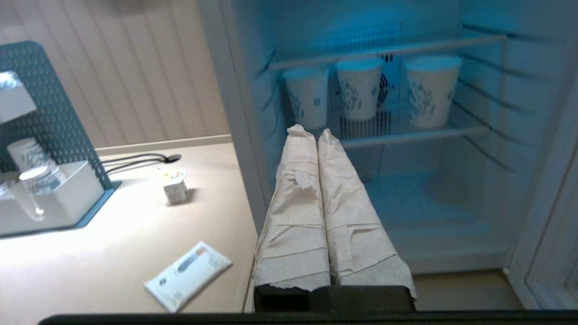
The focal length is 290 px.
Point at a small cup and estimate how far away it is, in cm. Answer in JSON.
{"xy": [305, 79], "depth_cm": 44.5}
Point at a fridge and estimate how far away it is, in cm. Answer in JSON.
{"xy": [470, 182], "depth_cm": 47.5}
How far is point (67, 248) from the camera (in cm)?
63.9
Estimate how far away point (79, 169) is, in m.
0.73
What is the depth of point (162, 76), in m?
0.91
